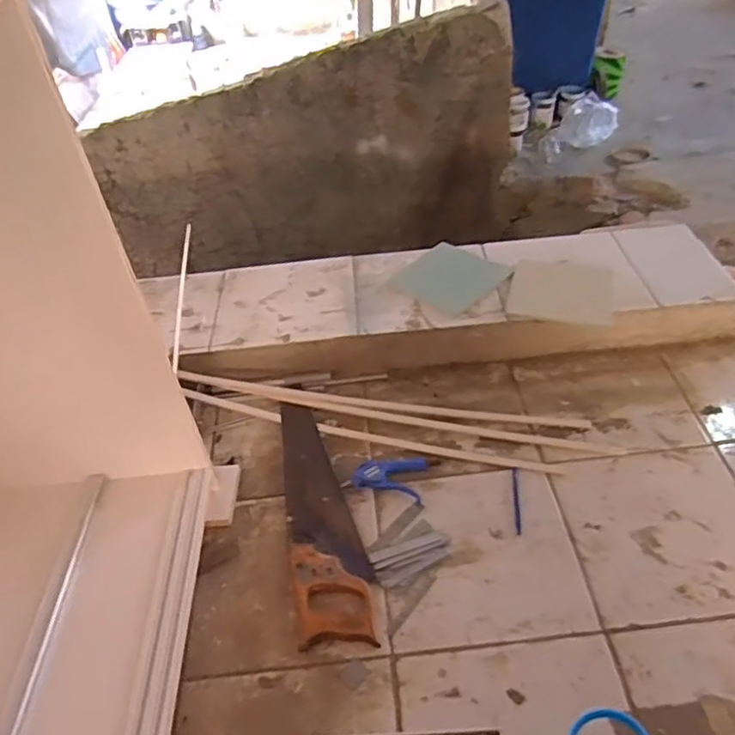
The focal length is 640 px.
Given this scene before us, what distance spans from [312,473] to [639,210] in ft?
6.156

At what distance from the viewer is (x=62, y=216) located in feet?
2.732

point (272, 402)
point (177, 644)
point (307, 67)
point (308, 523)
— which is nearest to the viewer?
point (177, 644)

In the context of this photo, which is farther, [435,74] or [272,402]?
[435,74]

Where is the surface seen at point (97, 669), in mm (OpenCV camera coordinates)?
(-354, 395, 833)

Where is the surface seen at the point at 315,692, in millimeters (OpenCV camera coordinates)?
(-71, 445, 871)

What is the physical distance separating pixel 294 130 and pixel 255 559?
2.070 m

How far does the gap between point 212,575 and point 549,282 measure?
0.881m

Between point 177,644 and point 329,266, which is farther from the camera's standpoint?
point 329,266

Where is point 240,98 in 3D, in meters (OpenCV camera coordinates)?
(-0.496, -1.055, 2.491)

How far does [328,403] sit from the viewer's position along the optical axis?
1.269 metres

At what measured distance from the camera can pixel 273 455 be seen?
3.913 ft

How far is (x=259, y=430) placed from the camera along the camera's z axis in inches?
48.64

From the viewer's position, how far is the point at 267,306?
1.376 metres

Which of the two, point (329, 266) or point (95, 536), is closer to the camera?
point (95, 536)

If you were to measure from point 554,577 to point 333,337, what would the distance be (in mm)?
617

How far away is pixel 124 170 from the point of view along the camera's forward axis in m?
2.612

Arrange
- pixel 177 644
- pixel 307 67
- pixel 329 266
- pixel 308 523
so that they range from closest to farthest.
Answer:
pixel 177 644
pixel 308 523
pixel 329 266
pixel 307 67

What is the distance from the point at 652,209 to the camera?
237.2cm

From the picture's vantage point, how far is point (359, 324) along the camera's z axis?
1.316 metres

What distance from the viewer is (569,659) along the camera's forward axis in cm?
87.8

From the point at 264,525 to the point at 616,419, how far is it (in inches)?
25.61

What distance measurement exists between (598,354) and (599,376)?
0.170ft
